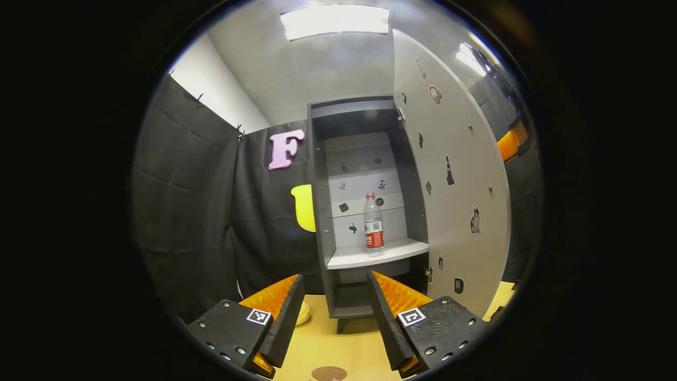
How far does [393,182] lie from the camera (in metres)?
0.888

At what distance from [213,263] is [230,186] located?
735 mm

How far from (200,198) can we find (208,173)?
0.239m

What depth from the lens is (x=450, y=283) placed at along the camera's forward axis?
335 millimetres

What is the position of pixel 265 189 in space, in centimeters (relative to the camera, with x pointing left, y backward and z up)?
(52.3, -116.0, 0.6)

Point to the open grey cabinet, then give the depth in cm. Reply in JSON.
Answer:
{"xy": [318, 210], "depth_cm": 54.8}

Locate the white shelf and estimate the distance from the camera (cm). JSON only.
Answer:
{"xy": [377, 256], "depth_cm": 56.4}

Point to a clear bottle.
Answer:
(373, 230)

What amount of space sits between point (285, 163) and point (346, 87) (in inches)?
84.96

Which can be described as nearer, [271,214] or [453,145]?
[453,145]

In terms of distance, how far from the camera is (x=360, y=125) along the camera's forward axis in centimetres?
78.4

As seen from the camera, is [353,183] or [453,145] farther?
[353,183]

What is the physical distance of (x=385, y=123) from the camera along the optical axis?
0.767m

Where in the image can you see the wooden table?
(342,346)

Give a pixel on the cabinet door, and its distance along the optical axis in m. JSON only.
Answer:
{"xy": [455, 178], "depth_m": 0.342}

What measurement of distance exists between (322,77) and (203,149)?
217.8 centimetres

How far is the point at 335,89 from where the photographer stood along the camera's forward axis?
2.434m

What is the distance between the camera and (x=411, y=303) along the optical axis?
0.296 ft

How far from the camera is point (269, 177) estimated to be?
3.904 ft

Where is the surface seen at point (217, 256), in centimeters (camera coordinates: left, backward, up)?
(83.8, -88.8, -52.0)

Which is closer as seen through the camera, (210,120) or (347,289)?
(347,289)

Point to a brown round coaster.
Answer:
[329,374]

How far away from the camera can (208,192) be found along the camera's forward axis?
0.988m
